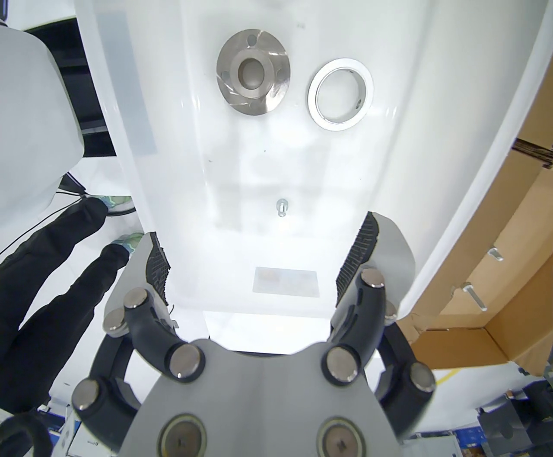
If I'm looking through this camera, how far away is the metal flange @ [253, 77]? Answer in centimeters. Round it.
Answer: approx. 14 cm
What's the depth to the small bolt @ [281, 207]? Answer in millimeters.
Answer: approx. 214 mm
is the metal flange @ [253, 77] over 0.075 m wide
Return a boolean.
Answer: false
